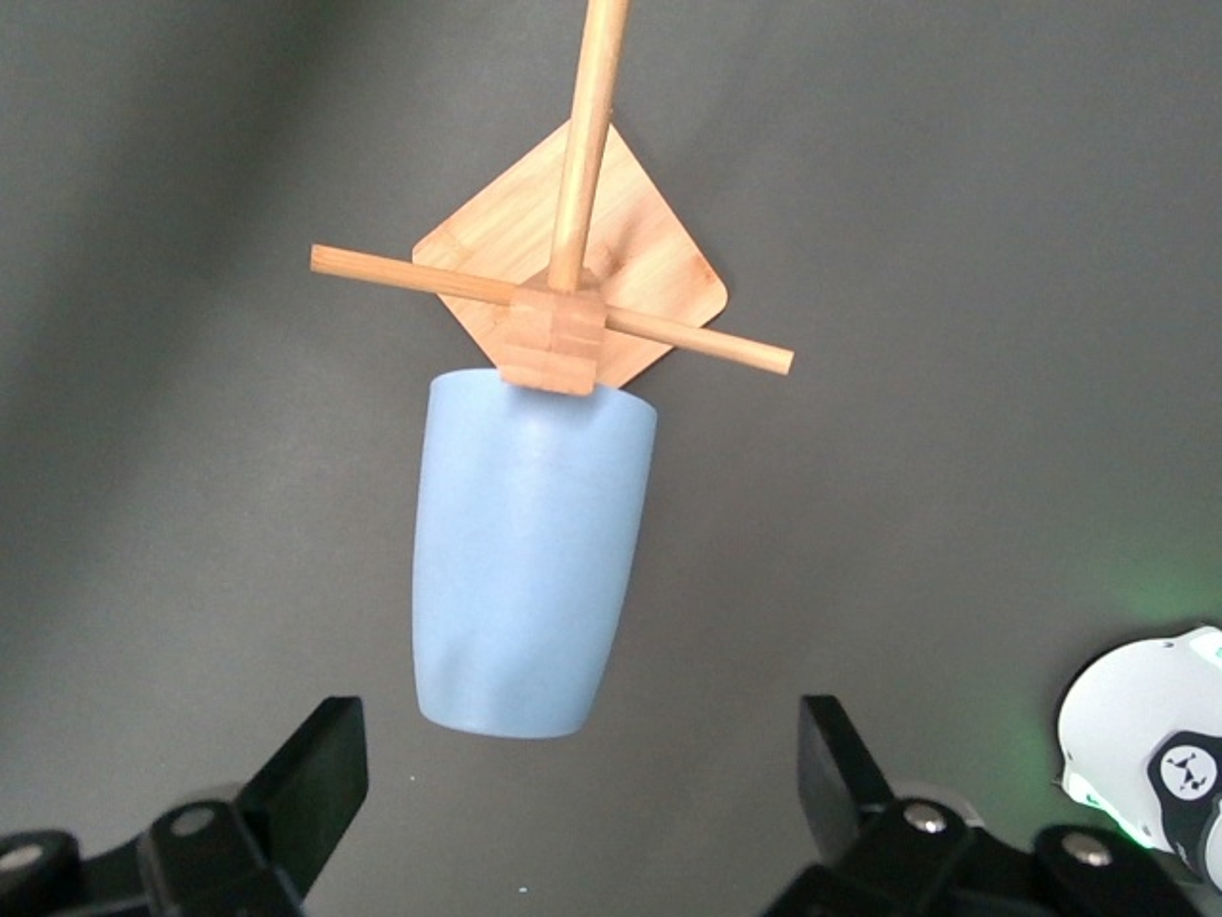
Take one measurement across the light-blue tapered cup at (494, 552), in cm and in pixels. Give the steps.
Real span ≈ 6.9 cm
Edges: (417, 541), (629, 573)
Apparent span = √((629 − 417)² + (573 − 541)²) = 214 px
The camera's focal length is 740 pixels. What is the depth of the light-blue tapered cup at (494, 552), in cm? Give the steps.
Distance from the camera = focal length × real span ÷ apparent span = 740 × 6.9 ÷ 214 = 23.9 cm
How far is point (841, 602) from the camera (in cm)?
59.8
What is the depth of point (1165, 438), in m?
0.57
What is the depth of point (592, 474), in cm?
22.6
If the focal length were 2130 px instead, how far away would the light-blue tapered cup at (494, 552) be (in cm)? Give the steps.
Distance from the camera = focal length × real span ÷ apparent span = 2130 × 6.9 ÷ 214 = 68.7 cm
